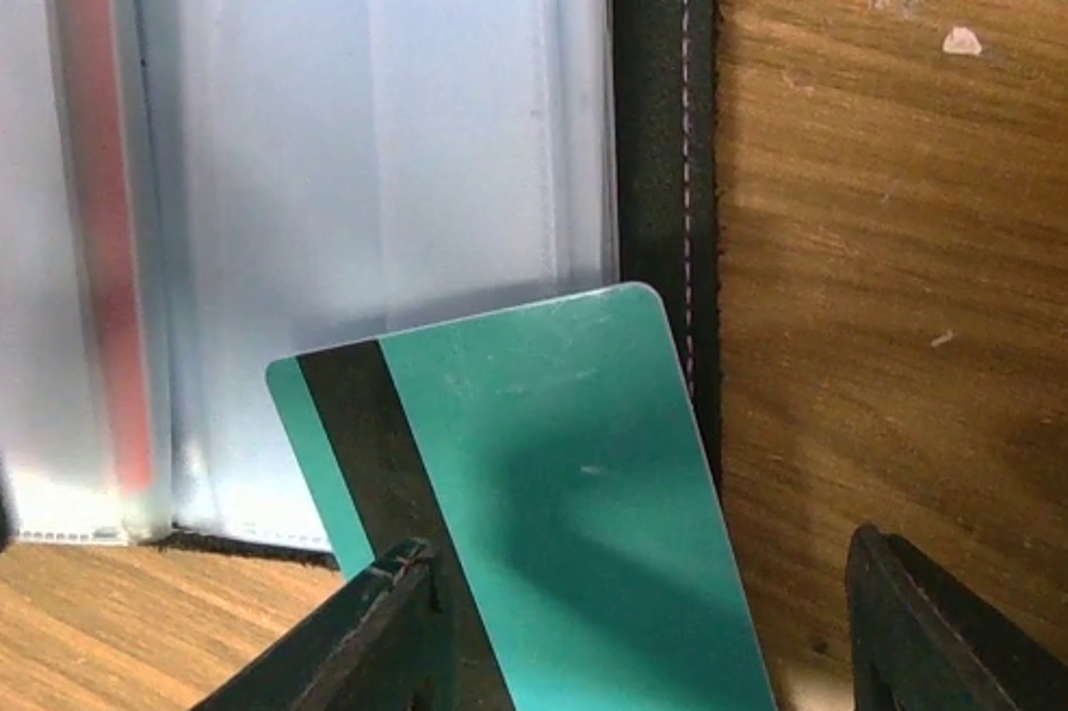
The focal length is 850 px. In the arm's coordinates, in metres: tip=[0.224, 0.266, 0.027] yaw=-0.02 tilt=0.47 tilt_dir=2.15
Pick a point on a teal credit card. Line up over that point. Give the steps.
Teal credit card: pixel (525, 438)
Spot straight below the gripper: (661, 572)
Gap right in the picture ≈ -0.015 m
Gap up in the picture ≈ 0.016 m
Picture right, in the arm's axes = (cos(yaw), sin(yaw)) = (cos(-0.02), sin(-0.02)) = (1.000, -0.020)
Picture up, in the arm's axes = (-sin(yaw), cos(yaw)) = (0.020, 1.000)
Move = gap right * picture right + gap up * picture up = -0.015 * (1.000, -0.020) + 0.016 * (0.020, 1.000) = (-0.015, 0.016) m
Goal = tip + move = (0.224, 0.266) + (-0.015, 0.016) = (0.209, 0.282) m
Length of the move = sqrt((-0.015)^2 + 0.016^2) = 0.022 m
Lined up before the move (within 0.02 m)? 0.022 >= 0.02, so no
